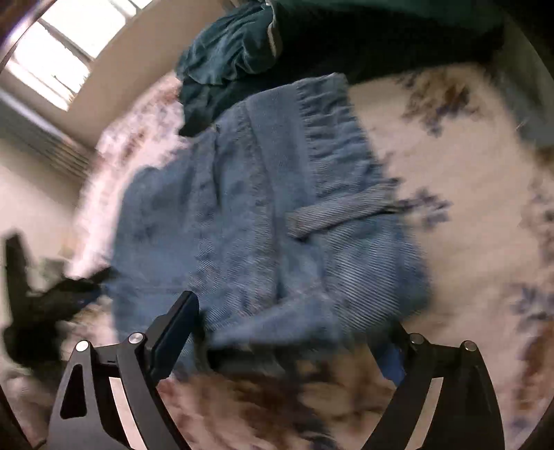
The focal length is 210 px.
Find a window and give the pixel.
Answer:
[58, 52]

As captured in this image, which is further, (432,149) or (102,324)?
(102,324)

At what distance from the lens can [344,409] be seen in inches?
4.66

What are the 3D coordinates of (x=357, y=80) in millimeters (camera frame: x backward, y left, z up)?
(-222, -115, 216)

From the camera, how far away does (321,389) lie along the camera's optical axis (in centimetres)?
13.1

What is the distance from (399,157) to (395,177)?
0.080 feet

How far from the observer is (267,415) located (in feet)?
0.449

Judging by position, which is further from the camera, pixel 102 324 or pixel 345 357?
pixel 102 324

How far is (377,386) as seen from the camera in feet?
0.384

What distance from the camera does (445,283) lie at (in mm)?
122

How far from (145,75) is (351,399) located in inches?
65.51

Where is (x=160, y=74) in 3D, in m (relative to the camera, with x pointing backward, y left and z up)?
(-0.921, 0.739, 1.031)

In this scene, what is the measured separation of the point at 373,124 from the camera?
0.188 metres

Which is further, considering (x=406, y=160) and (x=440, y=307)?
(x=406, y=160)

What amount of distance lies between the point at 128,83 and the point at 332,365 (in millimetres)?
1699

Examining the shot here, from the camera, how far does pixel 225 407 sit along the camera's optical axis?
0.150m

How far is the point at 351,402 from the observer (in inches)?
4.68

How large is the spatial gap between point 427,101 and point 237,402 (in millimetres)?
384
